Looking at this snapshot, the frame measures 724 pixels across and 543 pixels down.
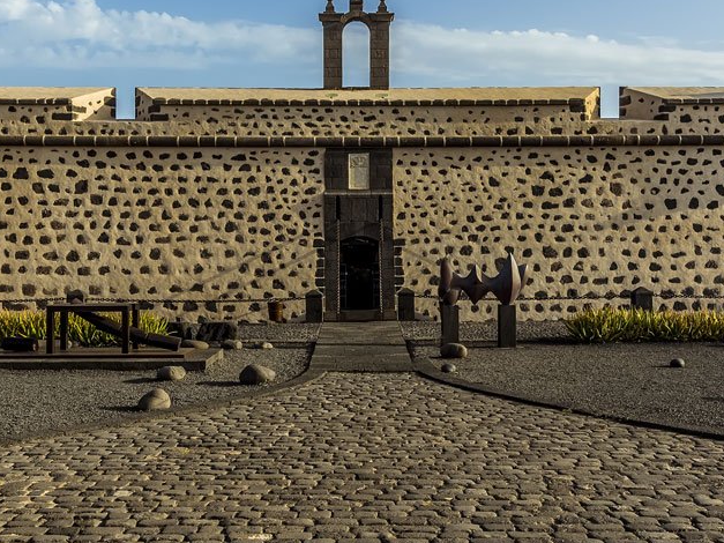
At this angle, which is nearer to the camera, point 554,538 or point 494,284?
point 554,538

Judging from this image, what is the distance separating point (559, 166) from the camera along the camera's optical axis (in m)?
18.6

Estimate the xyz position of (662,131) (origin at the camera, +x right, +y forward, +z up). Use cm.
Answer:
(670, 1878, 313)

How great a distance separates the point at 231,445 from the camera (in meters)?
6.57

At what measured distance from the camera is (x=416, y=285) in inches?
721

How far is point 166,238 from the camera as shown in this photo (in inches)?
718

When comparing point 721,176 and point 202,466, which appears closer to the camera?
point 202,466

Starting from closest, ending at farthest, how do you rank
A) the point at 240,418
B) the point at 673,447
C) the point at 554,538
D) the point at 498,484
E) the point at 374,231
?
1. the point at 554,538
2. the point at 498,484
3. the point at 673,447
4. the point at 240,418
5. the point at 374,231

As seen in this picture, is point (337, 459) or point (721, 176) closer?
point (337, 459)

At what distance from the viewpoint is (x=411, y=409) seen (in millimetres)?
8077

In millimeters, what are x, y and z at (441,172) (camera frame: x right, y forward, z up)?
(1755, 18568, 2178)

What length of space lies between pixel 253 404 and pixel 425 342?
5.95 metres

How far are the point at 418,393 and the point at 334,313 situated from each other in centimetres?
928

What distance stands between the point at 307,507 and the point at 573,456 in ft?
7.32

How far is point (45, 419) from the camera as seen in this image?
24.8ft

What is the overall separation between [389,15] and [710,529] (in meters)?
18.0

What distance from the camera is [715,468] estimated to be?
5.86 m

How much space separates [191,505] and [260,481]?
627mm

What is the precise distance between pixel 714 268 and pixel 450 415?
41.8 ft

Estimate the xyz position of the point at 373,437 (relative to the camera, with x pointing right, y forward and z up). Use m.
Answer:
(0.09, 6.83, -1.33)

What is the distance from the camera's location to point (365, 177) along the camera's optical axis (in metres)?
18.5

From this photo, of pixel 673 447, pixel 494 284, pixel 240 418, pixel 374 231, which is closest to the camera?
pixel 673 447

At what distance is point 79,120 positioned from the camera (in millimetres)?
18709
